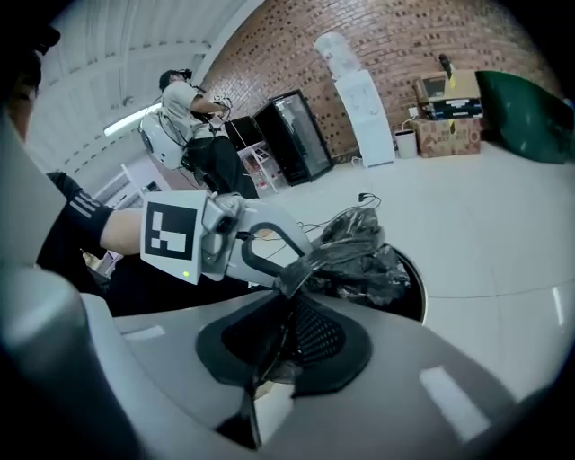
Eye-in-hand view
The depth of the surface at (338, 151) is 1.57 meters.
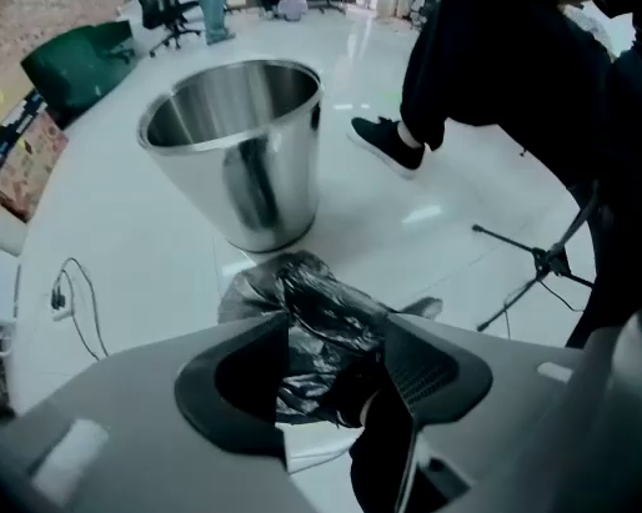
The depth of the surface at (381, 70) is 0.78 meters.
